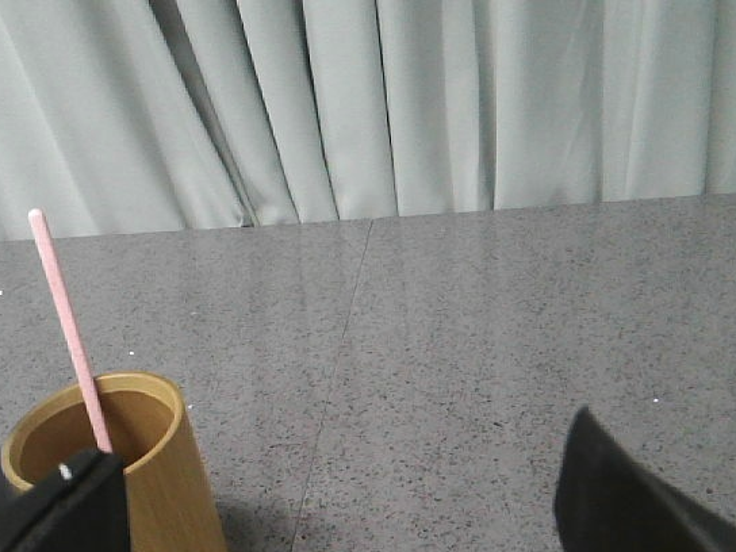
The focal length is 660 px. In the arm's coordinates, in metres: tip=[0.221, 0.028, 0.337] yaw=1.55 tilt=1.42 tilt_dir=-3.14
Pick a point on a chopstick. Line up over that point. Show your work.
Chopstick: at (69, 332)
Where the gripper would land: below the image
Offset right in the image ≈ -0.126 m
Offset up in the image ≈ 0.165 m
Image right, in the arm's axes = (cos(yaw), sin(yaw)) = (cos(1.55), sin(1.55)) = (0.021, 1.000)
Image up, in the arm's axes = (-sin(yaw), cos(yaw)) = (-1.000, 0.021)
Move = offset right × image right + offset up × image up = -0.126 × (0.021, 1.000) + 0.165 × (-1.000, 0.021) = (-0.168, -0.123) m
Target = tip + move = (0.221, 0.028) + (-0.168, -0.123) = (0.053, -0.095) m
Length of the move = √((-0.168)² + (-0.123)²) = 0.208 m
Lined up already (within 0.02 m)? 0.208 ≥ 0.02, so no
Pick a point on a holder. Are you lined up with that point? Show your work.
Holder: at (153, 541)
Where the gripper would land: below the image
Offset right in the image ≈ -0.105 m
Offset up in the image ≈ 0.120 m
Image right, in the arm's axes = (cos(yaw), sin(yaw)) = (cos(1.55), sin(1.55)) = (0.021, 1.000)
Image up, in the arm's axes = (-sin(yaw), cos(yaw)) = (-1.000, 0.021)
Move = offset right × image right + offset up × image up = -0.105 × (0.021, 1.000) + 0.120 × (-1.000, 0.021) = (-0.122, -0.102) m
Target = tip + move = (0.221, 0.028) + (-0.122, -0.102) = (0.099, -0.074) m
Length of the move = √((-0.122)² + (-0.102)²) = 0.159 m
Lined up (within 0.02 m)? 0.159 ≥ 0.02, so no
